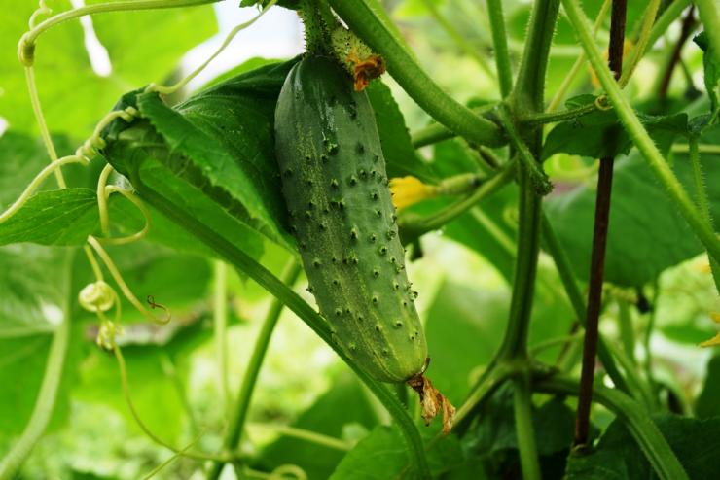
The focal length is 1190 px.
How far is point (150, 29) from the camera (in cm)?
75.2
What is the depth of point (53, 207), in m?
0.399
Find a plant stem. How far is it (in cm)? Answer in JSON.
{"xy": [523, 269], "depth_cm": 45.6}
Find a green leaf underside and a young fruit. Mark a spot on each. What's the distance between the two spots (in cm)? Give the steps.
Green leaf underside: at (208, 160), depth ≈ 34.8 cm
Young fruit: at (345, 219), depth ≈ 36.9 cm
Offset across the image ≈ 4.3 cm
Depth offset = 36.9 - 34.8 = 2.1 cm
Straight-line distance = √(offset across the image² + depth offset²) = √(4.3² + 2.1²) = 4.8 cm
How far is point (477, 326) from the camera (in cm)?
74.5
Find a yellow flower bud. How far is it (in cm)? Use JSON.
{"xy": [410, 191], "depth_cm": 50.5}
